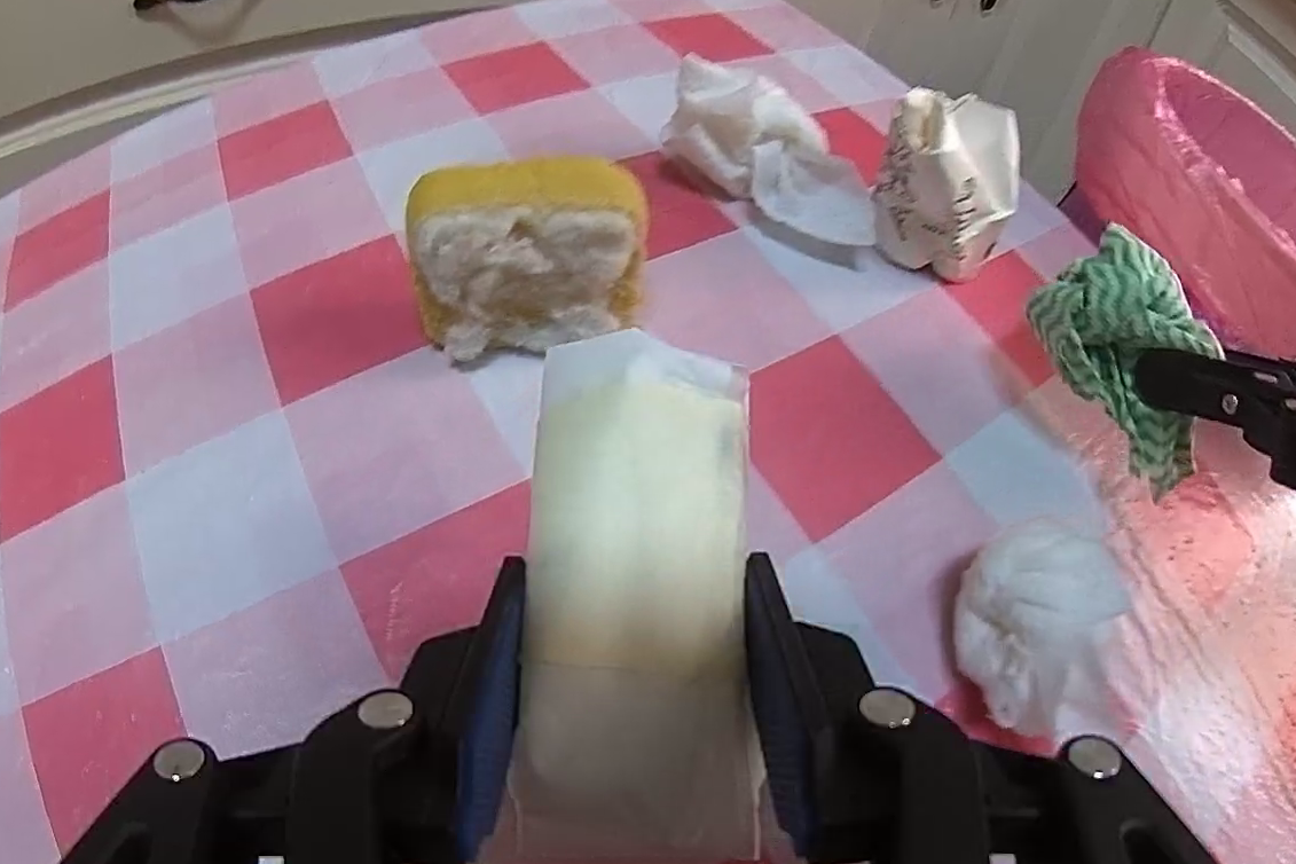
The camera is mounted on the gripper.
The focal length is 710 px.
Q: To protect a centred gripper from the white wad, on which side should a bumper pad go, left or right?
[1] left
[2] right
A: 2
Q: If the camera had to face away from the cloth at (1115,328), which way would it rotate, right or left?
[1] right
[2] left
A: 2
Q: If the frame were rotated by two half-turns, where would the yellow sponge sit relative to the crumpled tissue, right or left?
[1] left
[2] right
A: 1
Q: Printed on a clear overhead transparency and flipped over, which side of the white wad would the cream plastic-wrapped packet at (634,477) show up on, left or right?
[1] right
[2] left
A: 1
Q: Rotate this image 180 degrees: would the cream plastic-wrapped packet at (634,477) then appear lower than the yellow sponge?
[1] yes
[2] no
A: 2
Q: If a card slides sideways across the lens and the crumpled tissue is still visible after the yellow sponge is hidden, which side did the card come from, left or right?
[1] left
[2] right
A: 1
